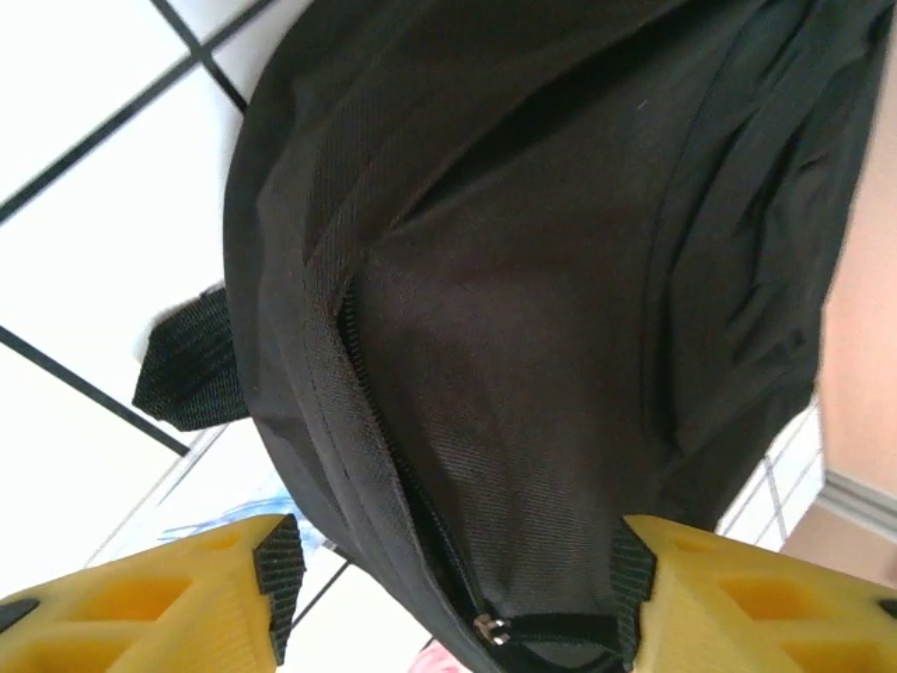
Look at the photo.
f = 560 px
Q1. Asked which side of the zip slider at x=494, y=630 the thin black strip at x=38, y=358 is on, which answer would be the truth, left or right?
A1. left

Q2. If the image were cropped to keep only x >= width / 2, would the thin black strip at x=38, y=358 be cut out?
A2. yes

